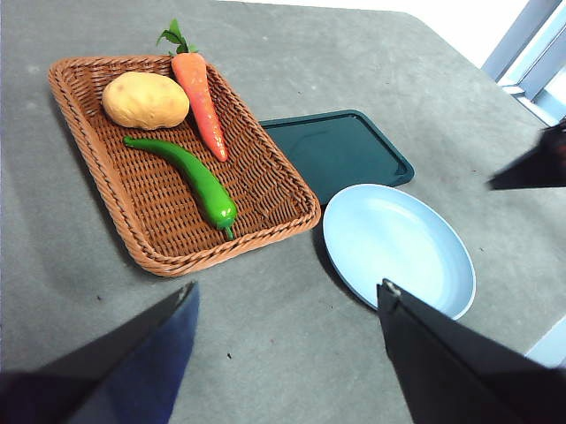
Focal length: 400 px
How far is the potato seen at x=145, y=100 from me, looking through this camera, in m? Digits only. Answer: 0.443
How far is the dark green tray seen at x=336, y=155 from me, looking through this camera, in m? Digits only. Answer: 0.590
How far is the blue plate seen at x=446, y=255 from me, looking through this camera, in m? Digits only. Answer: 0.524
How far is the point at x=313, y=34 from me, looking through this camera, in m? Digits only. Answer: 0.837
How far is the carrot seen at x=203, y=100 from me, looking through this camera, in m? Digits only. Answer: 0.480
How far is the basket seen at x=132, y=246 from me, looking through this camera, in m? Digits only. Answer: 0.324
